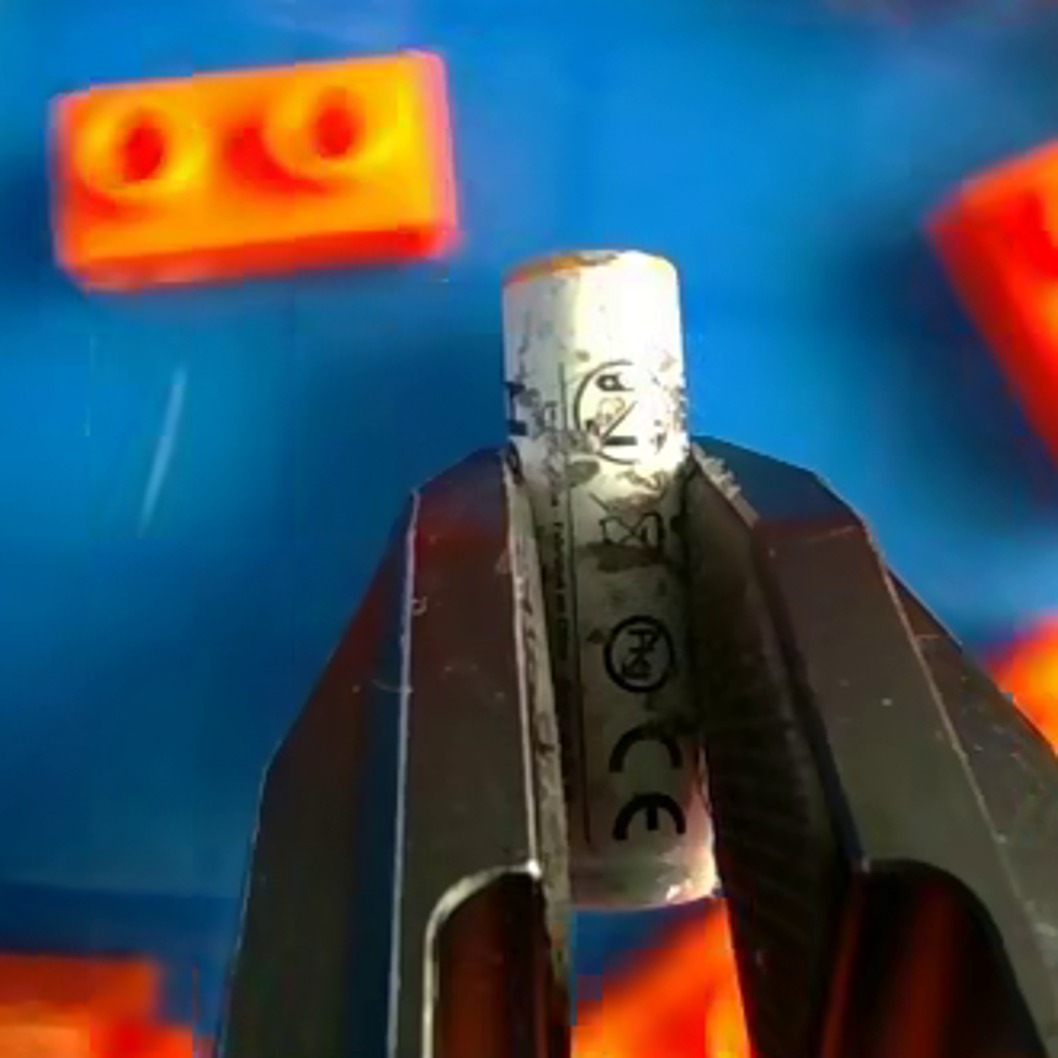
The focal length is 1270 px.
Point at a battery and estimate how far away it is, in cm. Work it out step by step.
Location: (601, 543)
Endpoints: (586, 255), (635, 907)
Size in the image = √((635 − 586)² + (907 − 255)²) = 654 px
Real size ≈ 4.9 cm
Depth = focal length × real size ÷ size in the image = 1270 × 4.9 ÷ 654 = 9.5 cm
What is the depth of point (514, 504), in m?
0.091
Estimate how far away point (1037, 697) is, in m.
0.103
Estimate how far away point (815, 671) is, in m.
0.069
